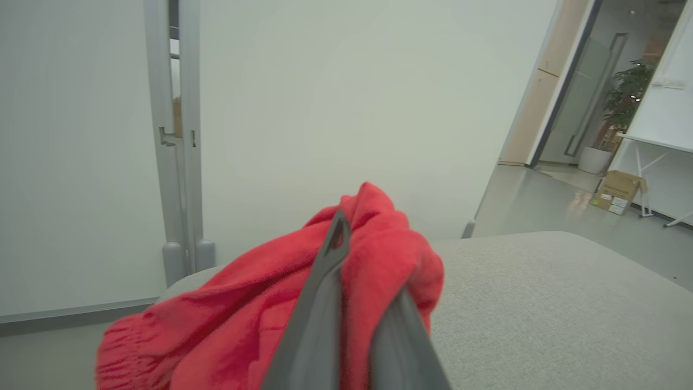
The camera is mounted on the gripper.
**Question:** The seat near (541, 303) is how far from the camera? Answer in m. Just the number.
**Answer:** 0.451

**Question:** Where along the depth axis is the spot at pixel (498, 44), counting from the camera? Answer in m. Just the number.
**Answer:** 0.776

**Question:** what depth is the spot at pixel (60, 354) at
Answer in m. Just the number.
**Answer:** 0.546

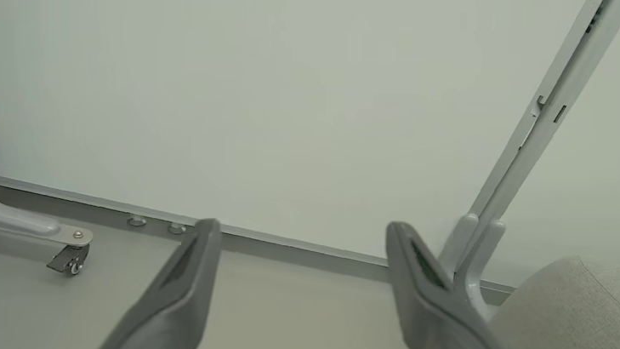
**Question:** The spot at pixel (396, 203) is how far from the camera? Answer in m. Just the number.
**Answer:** 0.865

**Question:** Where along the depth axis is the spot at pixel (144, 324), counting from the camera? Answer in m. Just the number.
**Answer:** 0.075

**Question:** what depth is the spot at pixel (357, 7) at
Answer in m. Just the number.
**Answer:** 0.693

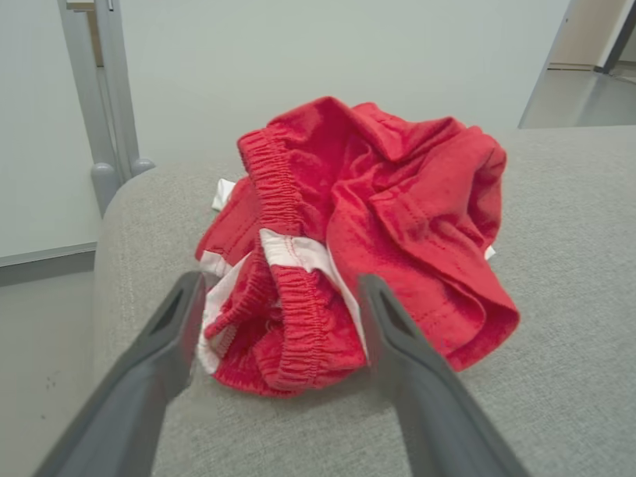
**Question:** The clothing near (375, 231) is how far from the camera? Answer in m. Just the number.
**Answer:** 0.193

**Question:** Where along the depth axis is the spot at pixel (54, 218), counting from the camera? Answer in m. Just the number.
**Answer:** 0.630

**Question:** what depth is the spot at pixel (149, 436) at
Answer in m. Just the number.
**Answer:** 0.065

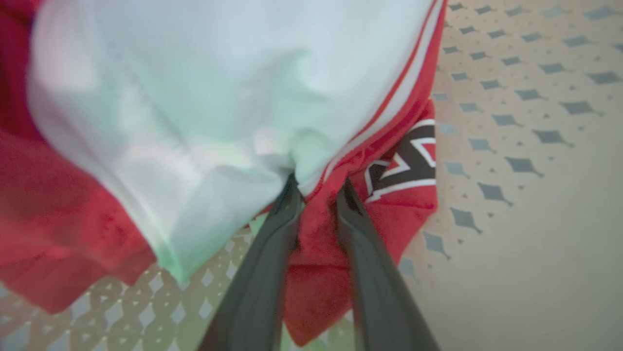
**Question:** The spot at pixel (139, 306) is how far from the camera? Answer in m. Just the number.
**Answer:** 0.102

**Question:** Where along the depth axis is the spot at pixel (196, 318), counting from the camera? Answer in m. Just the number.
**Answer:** 0.109

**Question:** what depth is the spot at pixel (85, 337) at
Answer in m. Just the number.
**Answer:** 0.085

